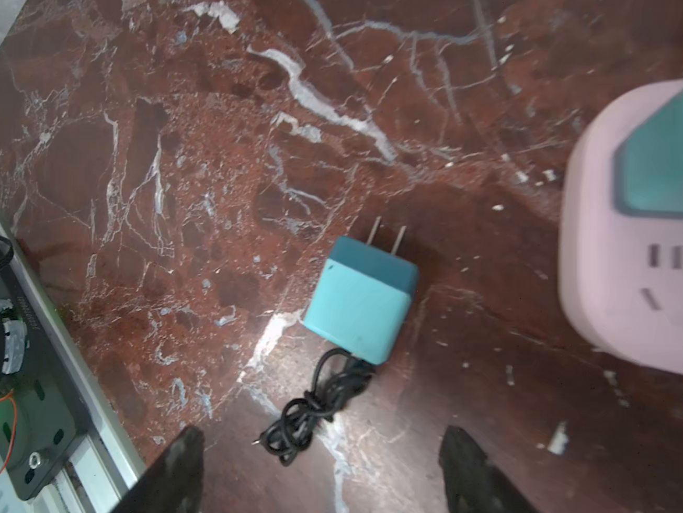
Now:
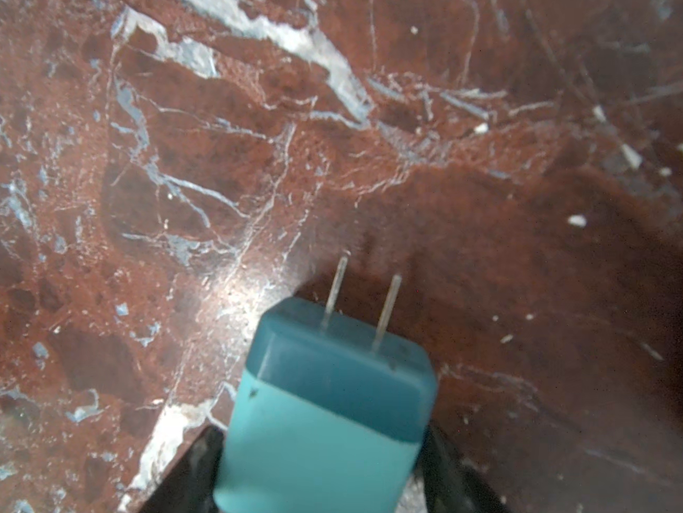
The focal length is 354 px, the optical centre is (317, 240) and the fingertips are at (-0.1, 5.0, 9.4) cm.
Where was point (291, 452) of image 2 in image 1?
[347, 297]
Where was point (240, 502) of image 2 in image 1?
[320, 324]
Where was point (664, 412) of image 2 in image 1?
[551, 308]
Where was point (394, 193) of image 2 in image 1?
[405, 196]
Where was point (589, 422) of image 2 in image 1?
[511, 315]
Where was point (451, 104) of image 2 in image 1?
[434, 154]
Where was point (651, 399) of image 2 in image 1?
[543, 301]
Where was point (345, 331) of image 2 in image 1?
[376, 248]
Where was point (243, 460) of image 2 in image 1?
[322, 299]
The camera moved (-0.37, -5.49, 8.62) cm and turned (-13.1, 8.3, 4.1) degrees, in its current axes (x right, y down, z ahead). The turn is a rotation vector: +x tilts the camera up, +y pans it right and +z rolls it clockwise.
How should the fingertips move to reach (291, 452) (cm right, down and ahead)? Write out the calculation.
Match in image 1: (347, 297)
Lens distortion: small
Corrected for the turn = (347, 297) rotated by (13.1, -8.3, -4.1) degrees = (296, 215)
Parallax in y = 215 - 452 = -237 px
Pixels from centre = 215 - 240 = -25 px
Depth = (focal length · move down - pixels from centre · move ahead) / parallax = (354 · (-5.49) - (-25) · 8.62) / (-237) = (-1943.46 - (-215.5)) / (-237) = -1727.96 / (-237) = 7.3 cm
Right of the camera ≈ -0.5 cm
Down from the camera ≈ 4.1 cm
From the fingertips = (right, down, depth) - fingertips = (-0.5, 4.1, 7.3) - (-0.1, 5.0, 9.4) = (-0.4, -0.9, -2.1) cm
If I closed now, would that point be between the fingertips? no
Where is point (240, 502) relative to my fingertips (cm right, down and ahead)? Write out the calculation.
Match in image 1: (320, 324)
Lens distortion: small
Corrected for the turn = (320, 324) rotated by (13.1, -8.3, -4.1) degrees = (272, 243)
Parallax in y = 243 - 502 = -259 px
Pixels from centre = 243 - 240 = 3 px
Depth = (focal length · move down - pixels from centre · move ahead) / parallax = (354 · (-5.49) - 3 · 8.62) / (-259) = (-1943.46 - 25.86) / (-259) = -1969.32 / (-259) = 7.6 cm
Right of the camera ≈ -1.6 cm
Down from the camera ≈ 5.3 cm
From the fingertips = (right, down, depth) - fingertips = (-1.6, 5.3, 7.6) - (-0.1, 5.0, 9.4) = (-1.5, 0.3, -1.8) cm
If I closed now, would that point be between the fingertips? yes
